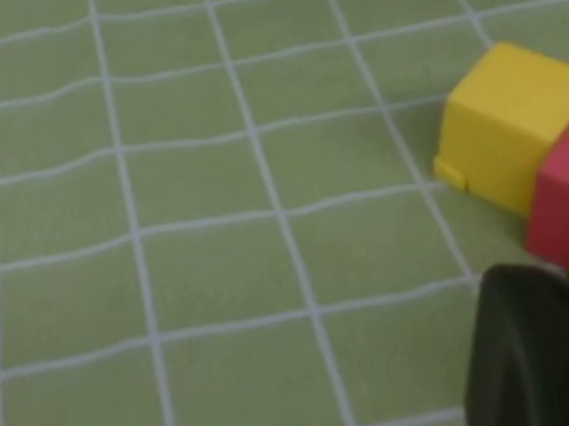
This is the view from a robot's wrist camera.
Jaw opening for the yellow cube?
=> Approx. 33 millimeters
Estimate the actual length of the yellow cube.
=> Approx. 50 millimeters
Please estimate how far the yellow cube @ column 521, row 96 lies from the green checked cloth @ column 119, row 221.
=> Approx. 134 millimeters
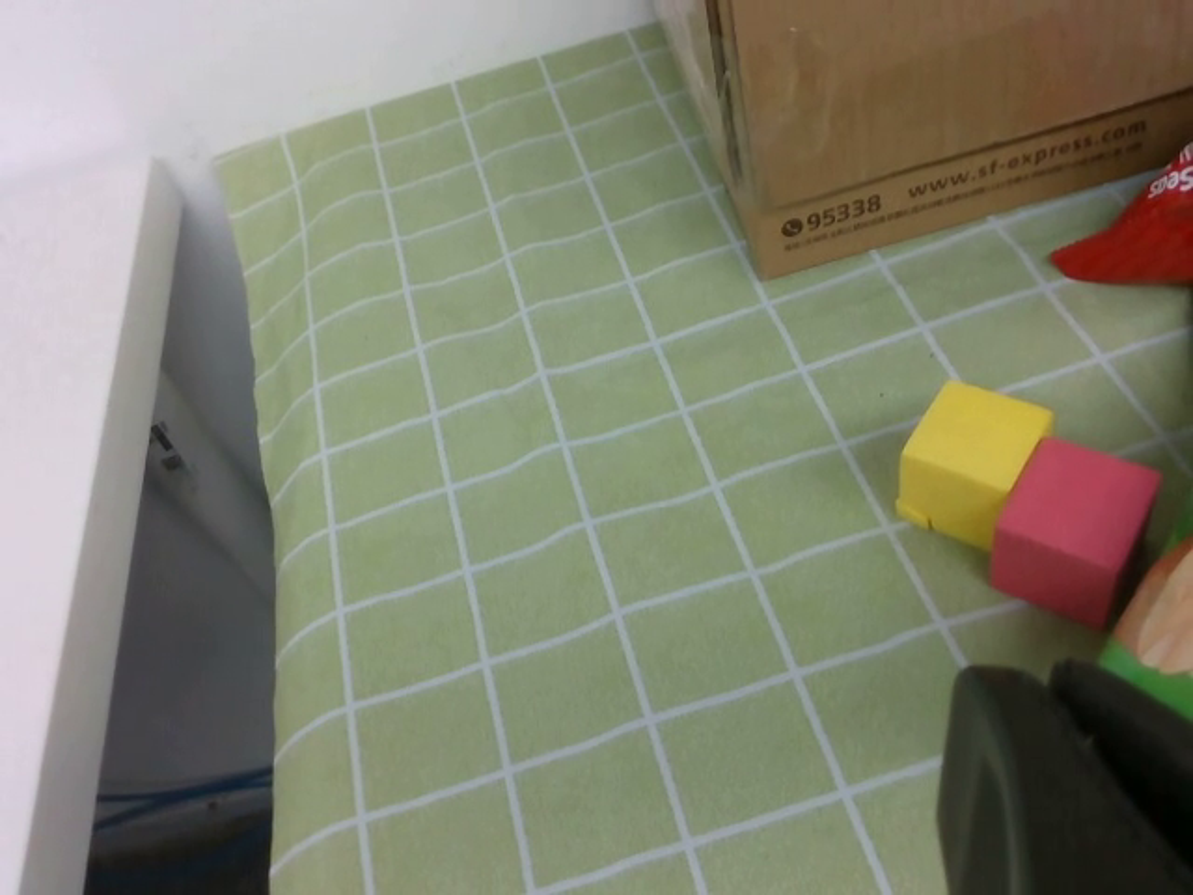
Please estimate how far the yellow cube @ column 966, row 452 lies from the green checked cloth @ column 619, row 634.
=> Approx. 126 millimeters
